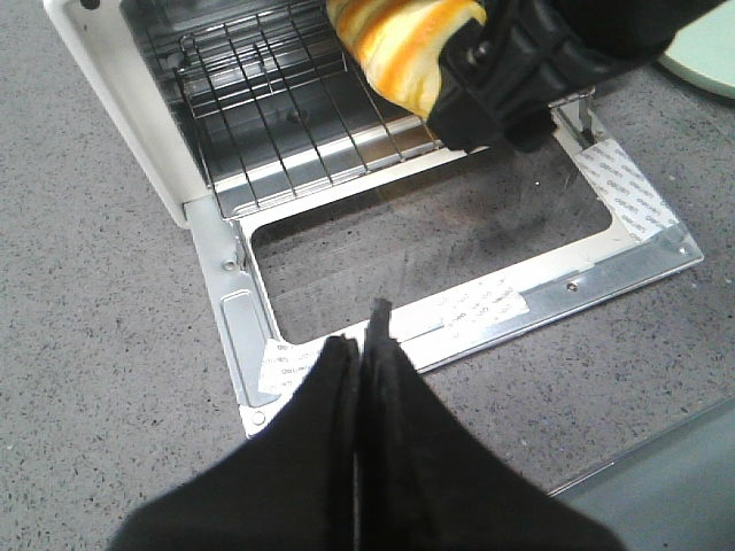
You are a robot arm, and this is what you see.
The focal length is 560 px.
1. Give the depth of point x=562, y=124 relative to the camera.
Roughly 39.7 cm
2. Please identify which of point x=650, y=57 and point x=621, y=355 is nearest the camera.
Point x=650, y=57
3. need distance point x=621, y=355 to point x=316, y=158
Roughly 23.2 cm
4. Find out if point x=316, y=158 is farther than 20 cm from the camera
(yes/no)
Yes
5. Not the pixel distance, the real one: how far is point x=133, y=462 from point x=142, y=264?
Roughly 13.6 cm
6. How far is point x=133, y=462 from me, looking through this camera?
Roughly 33.0 cm
